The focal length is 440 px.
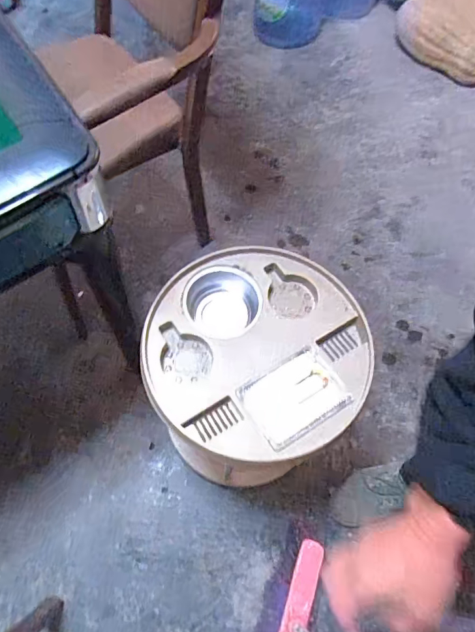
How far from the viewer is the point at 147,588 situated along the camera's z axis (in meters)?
0.970

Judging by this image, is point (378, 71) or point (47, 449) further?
point (378, 71)

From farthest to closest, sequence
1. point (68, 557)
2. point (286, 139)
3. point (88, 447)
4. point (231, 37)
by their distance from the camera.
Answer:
point (231, 37) > point (286, 139) > point (88, 447) > point (68, 557)

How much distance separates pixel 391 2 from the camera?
197.2 cm

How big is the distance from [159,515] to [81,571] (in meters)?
0.218

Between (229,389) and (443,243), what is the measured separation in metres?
1.059

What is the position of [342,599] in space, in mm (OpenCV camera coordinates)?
(106, 295, 460)

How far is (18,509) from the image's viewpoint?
3.354ft

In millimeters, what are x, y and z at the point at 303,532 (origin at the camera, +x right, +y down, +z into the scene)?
(150, 515, 1046)

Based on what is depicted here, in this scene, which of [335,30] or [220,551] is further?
[335,30]

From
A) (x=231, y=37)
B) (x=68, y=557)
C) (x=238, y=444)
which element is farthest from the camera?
(x=231, y=37)

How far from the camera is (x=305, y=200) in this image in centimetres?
152.5

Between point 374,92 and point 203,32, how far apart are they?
1176 mm

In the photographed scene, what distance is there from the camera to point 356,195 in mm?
1559

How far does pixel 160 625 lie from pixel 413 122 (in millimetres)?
1774

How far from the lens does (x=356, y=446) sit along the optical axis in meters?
1.157

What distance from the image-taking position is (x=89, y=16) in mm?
2015

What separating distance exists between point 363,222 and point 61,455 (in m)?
1.166

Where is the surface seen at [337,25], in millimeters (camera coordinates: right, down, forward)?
(401, -1198, 1915)

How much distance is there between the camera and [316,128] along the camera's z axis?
5.499 ft

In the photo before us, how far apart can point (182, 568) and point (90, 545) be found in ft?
0.744

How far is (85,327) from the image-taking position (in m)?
1.225

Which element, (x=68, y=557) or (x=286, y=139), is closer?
(x=68, y=557)
